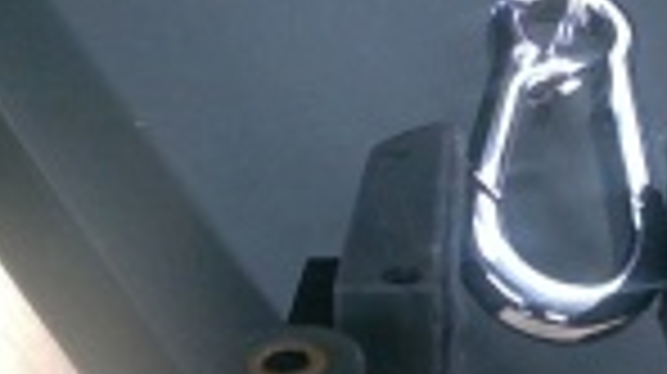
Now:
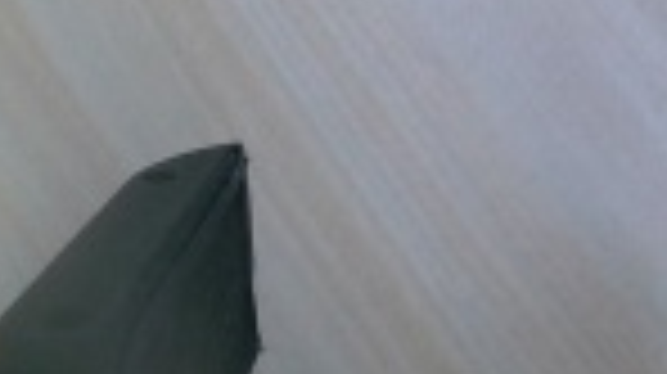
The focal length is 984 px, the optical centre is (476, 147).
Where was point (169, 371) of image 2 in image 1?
on the gripper
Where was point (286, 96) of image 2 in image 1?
out of view
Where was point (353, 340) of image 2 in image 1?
out of view
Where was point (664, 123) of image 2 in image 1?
out of view
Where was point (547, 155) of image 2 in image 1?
out of view
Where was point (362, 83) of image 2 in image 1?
out of view
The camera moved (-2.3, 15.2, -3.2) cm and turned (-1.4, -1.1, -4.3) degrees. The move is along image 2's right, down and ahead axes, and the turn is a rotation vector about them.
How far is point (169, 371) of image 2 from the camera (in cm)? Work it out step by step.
Same point in image 1: it moves with the camera, so can't triangulate
Estimated depth ≈ 7.7 cm
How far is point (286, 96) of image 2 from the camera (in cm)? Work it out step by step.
Same point in image 1: out of view, so can't triangulate
Estimated depth ≈ 17.5 cm
